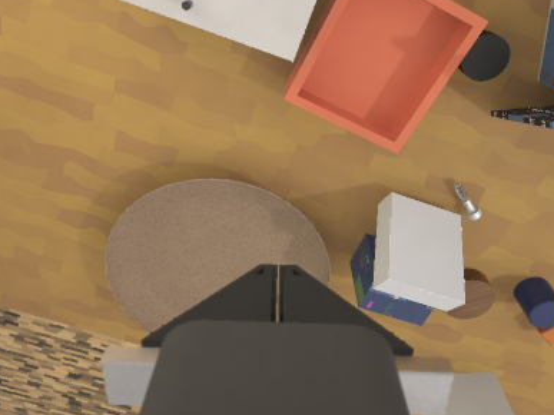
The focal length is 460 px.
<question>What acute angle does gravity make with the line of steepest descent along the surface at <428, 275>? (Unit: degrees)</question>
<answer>about 28 degrees</answer>
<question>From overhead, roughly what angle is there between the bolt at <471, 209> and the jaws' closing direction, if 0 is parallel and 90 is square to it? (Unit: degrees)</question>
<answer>about 55 degrees</answer>
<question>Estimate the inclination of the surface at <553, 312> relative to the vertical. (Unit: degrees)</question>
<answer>about 90 degrees</answer>
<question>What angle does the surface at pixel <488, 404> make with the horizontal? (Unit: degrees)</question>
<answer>about 90 degrees</answer>
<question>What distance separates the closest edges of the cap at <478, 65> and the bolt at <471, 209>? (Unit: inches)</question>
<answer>about 4.3 inches</answer>
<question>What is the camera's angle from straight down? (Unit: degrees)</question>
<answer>about 33 degrees</answer>
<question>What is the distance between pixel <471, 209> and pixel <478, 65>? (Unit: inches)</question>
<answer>about 6.2 inches</answer>
